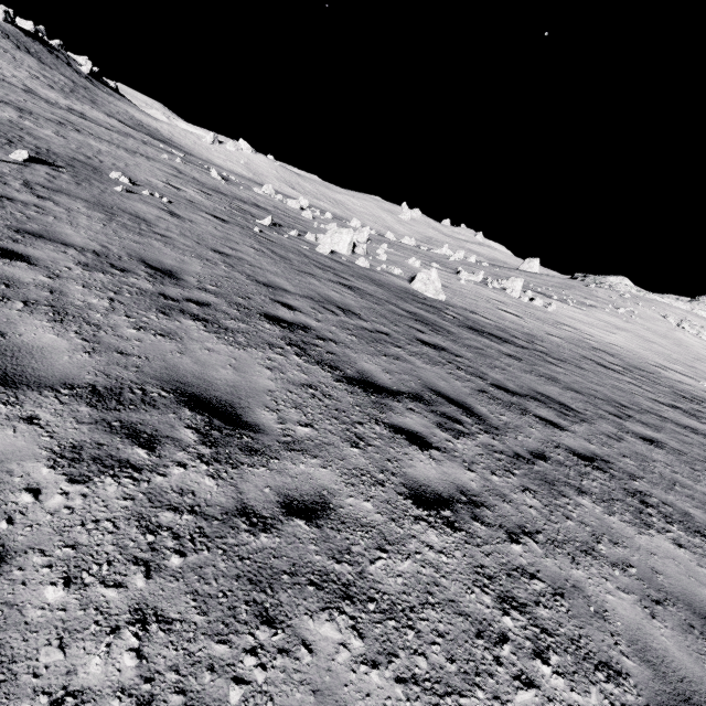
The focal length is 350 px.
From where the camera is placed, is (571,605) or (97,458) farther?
(571,605)

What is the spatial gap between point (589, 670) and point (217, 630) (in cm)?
255

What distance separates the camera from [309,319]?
707cm

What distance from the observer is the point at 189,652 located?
1.72m

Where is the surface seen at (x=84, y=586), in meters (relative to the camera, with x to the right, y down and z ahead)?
(-1.36, 1.19, 1.79)

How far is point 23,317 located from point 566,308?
35911 mm

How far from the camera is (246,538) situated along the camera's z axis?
2.36 meters

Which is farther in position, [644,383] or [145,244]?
[644,383]

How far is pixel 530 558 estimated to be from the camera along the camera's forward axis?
324cm

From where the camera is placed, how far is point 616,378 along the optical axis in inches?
580

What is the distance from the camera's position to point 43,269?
184 inches

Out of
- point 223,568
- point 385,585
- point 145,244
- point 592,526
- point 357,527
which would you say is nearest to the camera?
point 223,568

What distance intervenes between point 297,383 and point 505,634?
3.16 m

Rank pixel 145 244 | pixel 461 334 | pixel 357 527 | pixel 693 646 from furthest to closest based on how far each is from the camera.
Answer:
1. pixel 461 334
2. pixel 145 244
3. pixel 693 646
4. pixel 357 527

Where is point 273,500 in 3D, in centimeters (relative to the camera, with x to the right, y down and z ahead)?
(-62, 114, 273)

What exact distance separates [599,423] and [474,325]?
6390 mm

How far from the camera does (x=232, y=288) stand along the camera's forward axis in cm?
696

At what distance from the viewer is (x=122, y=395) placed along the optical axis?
3129mm

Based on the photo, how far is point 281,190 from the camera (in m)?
69.9

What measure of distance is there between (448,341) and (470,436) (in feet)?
17.4

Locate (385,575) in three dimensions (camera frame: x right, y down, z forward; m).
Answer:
(0.23, 1.58, 2.51)

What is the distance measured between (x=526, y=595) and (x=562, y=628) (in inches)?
11.3

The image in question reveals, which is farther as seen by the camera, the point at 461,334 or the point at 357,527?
the point at 461,334
